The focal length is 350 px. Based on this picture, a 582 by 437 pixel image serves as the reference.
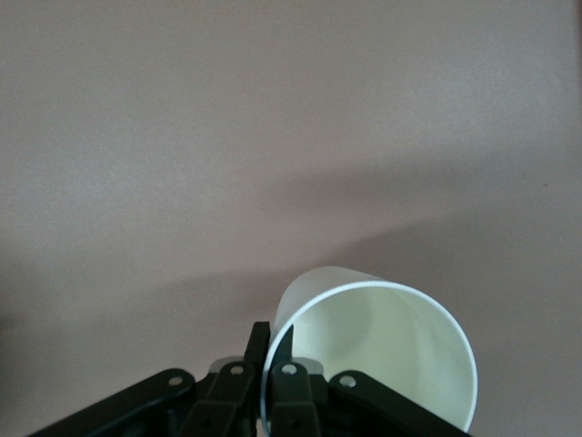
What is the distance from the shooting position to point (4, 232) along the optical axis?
27.0 cm

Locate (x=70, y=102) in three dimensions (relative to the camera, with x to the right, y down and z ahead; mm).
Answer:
(-168, -90, 263)

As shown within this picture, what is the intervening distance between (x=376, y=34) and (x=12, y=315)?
0.363 m

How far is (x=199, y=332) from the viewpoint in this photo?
289 millimetres

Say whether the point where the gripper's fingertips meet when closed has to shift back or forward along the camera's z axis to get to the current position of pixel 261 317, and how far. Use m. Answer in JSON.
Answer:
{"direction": "forward", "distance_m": 0.126}

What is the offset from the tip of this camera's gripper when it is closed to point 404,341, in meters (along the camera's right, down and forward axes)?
(0.066, -0.003, 0.011)

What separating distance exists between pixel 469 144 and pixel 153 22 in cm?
26.4

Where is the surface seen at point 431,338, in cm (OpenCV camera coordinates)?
(6.1, 5.1, 15.5)

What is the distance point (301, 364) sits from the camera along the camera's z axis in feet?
0.407

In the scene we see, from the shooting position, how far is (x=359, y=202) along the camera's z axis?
286mm

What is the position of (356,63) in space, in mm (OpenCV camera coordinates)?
(49, -124, 273)

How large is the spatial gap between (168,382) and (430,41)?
293mm

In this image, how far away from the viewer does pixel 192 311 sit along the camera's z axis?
0.941 ft

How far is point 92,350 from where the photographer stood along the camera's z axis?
285 mm

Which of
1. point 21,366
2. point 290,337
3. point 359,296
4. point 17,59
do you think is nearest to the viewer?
point 290,337

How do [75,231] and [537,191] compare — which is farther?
[537,191]

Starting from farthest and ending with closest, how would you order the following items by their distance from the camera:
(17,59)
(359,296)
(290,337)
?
(17,59)
(359,296)
(290,337)

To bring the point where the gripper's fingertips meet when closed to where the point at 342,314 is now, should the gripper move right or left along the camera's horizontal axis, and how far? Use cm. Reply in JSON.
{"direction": "right", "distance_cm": 3.8}

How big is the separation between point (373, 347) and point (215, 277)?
0.468 feet

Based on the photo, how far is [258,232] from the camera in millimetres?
283

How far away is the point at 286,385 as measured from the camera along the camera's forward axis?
11.0 centimetres

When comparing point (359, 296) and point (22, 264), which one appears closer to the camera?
point (359, 296)

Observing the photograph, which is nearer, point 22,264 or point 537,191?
point 22,264

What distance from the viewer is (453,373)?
13.9 centimetres

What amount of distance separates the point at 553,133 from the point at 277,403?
319 millimetres

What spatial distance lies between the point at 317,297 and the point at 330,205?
0.165 metres

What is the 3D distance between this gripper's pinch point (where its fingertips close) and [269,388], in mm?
39
